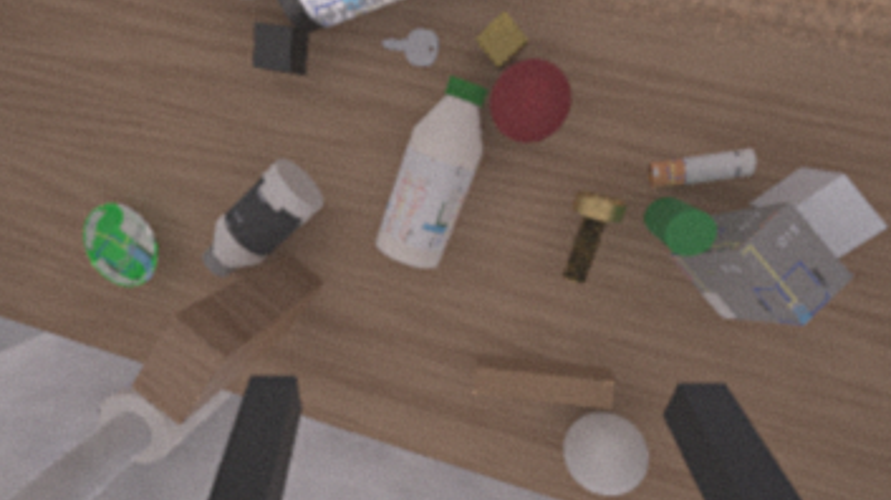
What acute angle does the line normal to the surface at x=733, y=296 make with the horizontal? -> 24°
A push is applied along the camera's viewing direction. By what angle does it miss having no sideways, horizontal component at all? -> 15°
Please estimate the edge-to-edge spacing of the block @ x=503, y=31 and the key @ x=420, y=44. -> 30 mm
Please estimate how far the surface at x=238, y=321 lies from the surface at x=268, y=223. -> 101 mm
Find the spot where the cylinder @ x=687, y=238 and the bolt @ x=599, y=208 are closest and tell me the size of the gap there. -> 18 mm
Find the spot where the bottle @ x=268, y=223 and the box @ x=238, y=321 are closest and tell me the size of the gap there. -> 8 mm
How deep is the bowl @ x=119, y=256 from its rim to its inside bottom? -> 16 mm
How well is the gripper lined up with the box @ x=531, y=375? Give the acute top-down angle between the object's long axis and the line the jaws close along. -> 0°
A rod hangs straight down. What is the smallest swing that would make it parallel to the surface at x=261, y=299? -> 0°
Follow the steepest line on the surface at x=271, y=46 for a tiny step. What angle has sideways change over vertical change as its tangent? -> 90°
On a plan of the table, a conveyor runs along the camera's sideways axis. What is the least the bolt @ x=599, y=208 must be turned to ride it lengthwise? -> 76°
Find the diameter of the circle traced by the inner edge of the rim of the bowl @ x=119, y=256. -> 78 mm
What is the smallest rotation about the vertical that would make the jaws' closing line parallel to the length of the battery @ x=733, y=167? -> 10°
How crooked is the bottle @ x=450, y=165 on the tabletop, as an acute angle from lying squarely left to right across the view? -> 69°
